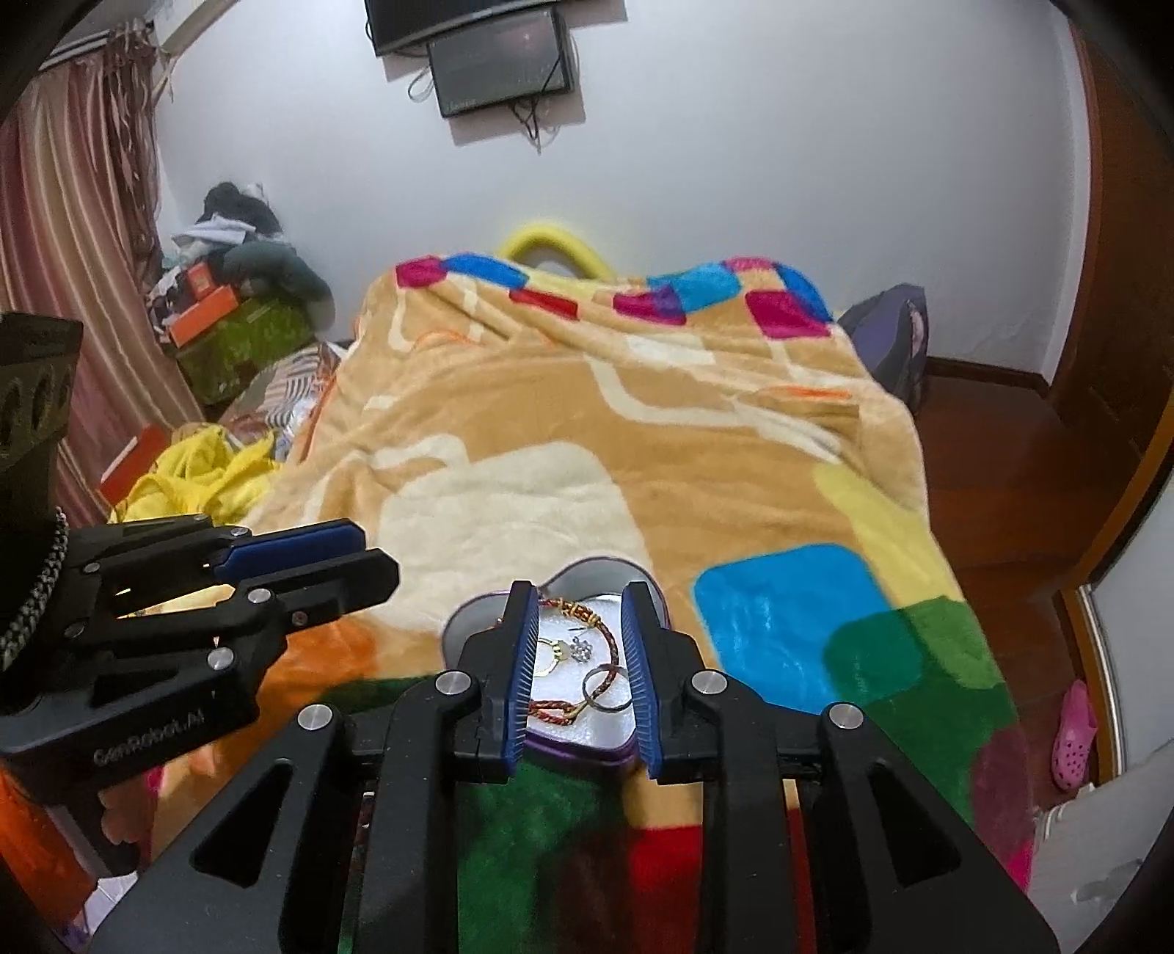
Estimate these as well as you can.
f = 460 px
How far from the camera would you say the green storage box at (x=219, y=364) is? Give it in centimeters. 123.9 cm
